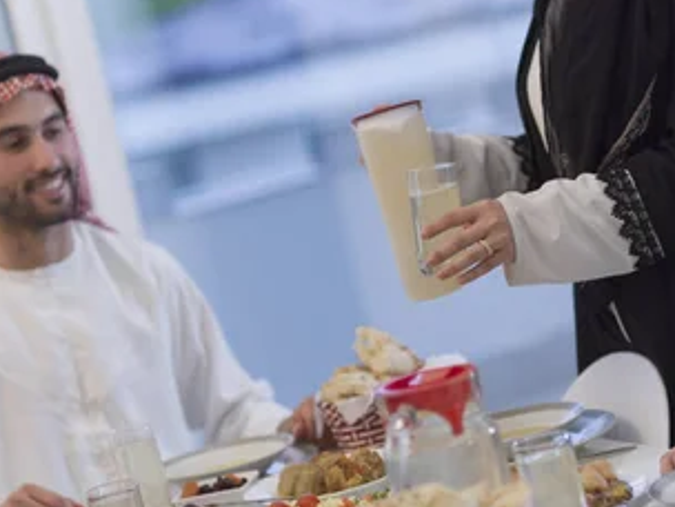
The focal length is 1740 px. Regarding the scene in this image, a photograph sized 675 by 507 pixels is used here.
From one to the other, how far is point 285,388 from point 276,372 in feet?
0.21

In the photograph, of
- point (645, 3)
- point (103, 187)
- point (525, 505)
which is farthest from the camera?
point (103, 187)

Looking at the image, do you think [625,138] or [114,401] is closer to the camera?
[625,138]

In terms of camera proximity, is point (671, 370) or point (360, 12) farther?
point (360, 12)

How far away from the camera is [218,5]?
580cm

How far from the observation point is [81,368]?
13.4 ft

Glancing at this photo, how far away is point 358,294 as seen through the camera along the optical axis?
19.4ft

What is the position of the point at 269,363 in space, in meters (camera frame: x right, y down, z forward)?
(-0.23, 0.37, 5.86)

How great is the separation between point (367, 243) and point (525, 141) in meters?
2.56

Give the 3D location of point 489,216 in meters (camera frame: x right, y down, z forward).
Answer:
(0.25, -0.06, 2.83)

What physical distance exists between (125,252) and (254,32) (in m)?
1.75

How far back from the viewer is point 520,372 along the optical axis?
609cm

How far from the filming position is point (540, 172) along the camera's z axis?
10.9 feet

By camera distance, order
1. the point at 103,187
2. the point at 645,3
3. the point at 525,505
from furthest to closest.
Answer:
the point at 103,187 > the point at 645,3 > the point at 525,505

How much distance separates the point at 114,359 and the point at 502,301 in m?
2.23

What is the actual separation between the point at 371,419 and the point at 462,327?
115 inches

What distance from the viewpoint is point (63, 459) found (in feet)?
13.2

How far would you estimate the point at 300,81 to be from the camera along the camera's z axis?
19.3 feet

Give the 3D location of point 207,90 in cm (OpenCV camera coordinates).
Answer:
(-43, -54, 583)

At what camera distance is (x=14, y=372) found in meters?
4.03

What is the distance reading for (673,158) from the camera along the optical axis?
9.28 ft

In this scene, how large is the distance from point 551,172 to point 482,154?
5.3 inches

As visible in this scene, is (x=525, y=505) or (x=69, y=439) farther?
(x=69, y=439)
